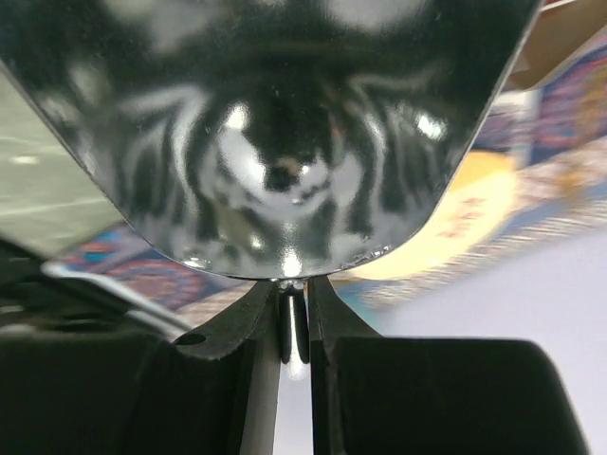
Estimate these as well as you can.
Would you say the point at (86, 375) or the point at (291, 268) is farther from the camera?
The point at (291, 268).

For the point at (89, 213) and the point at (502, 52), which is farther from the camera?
The point at (89, 213).

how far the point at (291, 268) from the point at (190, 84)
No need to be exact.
Approximately 2 inches.

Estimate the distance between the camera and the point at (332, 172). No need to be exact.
Approximately 3 inches.

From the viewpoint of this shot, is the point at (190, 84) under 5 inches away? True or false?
True.

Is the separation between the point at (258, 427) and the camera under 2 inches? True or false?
False.

